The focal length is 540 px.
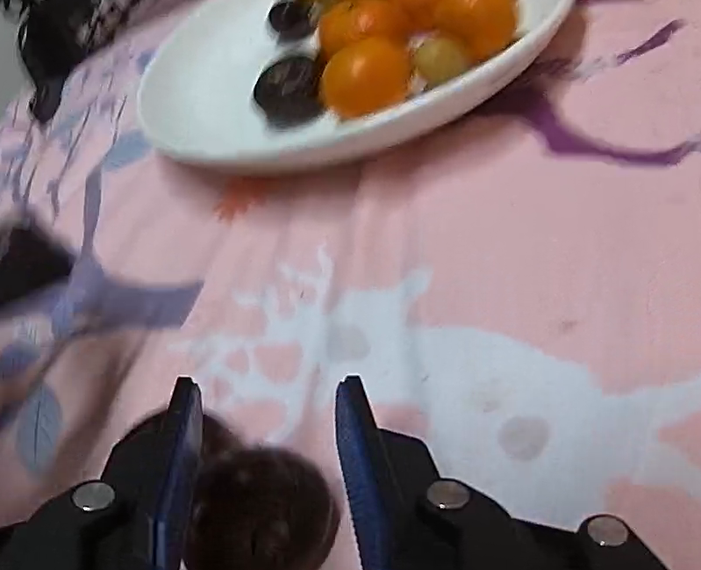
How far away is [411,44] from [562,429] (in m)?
0.20

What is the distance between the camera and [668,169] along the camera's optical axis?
16.6 cm

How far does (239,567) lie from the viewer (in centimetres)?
12.7

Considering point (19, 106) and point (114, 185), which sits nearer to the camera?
point (114, 185)

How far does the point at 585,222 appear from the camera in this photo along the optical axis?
170mm

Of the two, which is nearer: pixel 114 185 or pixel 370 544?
pixel 370 544

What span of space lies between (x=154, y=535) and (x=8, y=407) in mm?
201

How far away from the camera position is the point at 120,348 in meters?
0.22

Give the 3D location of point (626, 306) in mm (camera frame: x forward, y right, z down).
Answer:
(148, 84, 7)

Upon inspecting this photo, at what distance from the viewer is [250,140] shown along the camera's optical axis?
0.837 ft

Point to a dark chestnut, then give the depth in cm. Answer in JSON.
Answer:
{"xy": [262, 523], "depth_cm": 13.1}

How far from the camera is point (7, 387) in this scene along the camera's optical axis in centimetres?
22.6

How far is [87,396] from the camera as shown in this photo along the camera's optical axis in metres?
0.21

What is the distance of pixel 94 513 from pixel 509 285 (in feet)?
0.45

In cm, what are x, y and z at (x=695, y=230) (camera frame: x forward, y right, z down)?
(15.0, 11.4, -1.6)

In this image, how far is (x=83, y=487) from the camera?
0.251 ft

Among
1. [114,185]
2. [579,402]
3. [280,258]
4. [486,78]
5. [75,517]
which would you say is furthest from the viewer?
[114,185]

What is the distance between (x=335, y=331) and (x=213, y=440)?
0.179ft
